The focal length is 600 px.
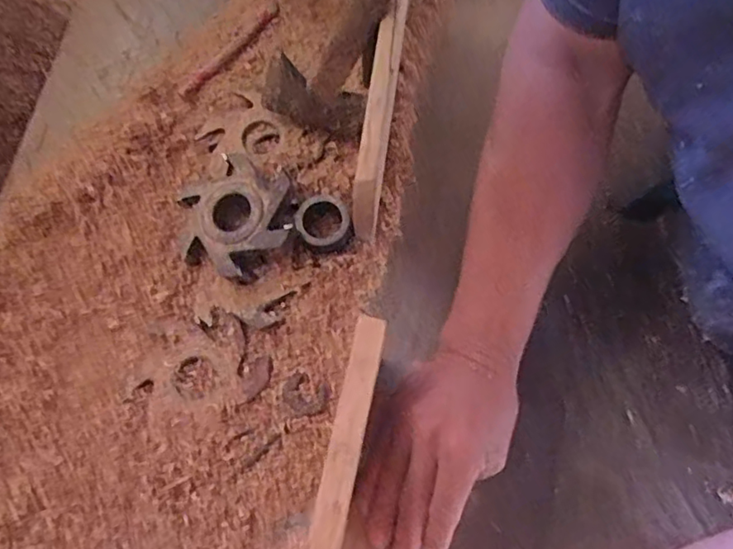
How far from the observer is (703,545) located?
290 millimetres

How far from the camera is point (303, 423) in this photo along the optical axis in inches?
19.36

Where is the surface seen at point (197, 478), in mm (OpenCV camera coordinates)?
(-132, 160, 475)

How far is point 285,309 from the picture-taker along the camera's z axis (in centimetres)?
52.0

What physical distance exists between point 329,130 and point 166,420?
29.0 centimetres

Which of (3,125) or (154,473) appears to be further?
(3,125)

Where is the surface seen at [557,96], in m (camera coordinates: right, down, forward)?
(0.125, -0.117, 0.395)

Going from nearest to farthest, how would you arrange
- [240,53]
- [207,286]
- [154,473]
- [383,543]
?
[383,543] < [154,473] < [207,286] < [240,53]

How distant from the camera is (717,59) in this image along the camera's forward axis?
282 millimetres

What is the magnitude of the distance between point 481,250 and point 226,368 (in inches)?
9.18

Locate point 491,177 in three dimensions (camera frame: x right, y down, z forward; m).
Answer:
(0.087, -0.068, 0.418)

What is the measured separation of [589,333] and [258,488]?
1.006 feet

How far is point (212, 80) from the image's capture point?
0.594 m

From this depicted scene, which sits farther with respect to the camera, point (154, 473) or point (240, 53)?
point (240, 53)

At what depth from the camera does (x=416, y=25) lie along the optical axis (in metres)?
0.626

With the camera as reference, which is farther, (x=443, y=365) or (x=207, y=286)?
(x=207, y=286)

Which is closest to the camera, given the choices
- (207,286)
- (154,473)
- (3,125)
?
(154,473)

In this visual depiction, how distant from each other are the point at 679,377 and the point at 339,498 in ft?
1.056

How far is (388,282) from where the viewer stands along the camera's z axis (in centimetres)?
54.6

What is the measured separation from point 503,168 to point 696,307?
0.669ft

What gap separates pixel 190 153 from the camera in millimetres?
573

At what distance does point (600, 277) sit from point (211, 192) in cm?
35.0

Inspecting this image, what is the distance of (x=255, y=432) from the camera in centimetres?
49.0
